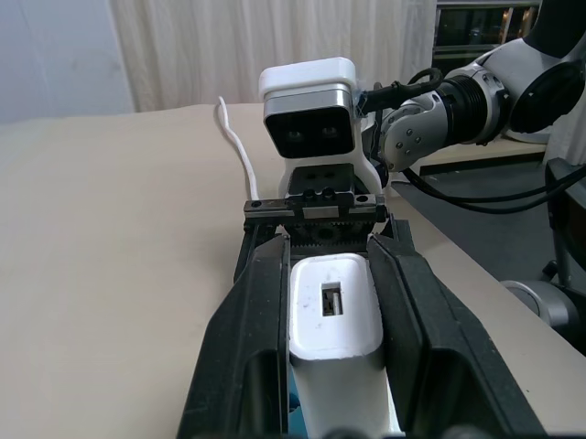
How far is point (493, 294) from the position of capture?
224mm

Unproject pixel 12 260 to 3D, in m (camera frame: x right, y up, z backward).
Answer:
(-0.214, -0.030, -0.271)

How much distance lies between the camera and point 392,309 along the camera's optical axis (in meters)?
0.074

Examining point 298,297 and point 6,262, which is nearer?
point 298,297

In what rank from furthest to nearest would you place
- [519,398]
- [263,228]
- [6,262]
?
1. [6,262]
2. [263,228]
3. [519,398]

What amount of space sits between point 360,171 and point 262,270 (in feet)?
0.472

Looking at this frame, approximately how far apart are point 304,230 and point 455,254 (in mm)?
131

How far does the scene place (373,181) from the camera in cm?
21.8

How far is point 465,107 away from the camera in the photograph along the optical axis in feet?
0.935

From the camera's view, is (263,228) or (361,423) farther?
(263,228)

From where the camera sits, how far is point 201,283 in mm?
239

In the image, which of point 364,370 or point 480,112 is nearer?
point 364,370

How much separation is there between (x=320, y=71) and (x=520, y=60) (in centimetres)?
22.2

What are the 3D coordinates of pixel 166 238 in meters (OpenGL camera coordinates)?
(-0.101, -0.014, -0.287)

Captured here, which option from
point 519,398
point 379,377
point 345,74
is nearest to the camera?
point 519,398

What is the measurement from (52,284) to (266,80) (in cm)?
20.3

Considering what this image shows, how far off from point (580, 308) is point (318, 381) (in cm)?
38.1

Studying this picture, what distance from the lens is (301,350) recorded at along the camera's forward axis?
0.075 m

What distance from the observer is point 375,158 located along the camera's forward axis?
26.9cm

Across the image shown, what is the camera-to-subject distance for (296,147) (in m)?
0.192

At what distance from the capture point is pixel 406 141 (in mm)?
278

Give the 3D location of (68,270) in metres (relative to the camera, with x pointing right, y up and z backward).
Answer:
(-0.162, -0.036, -0.257)
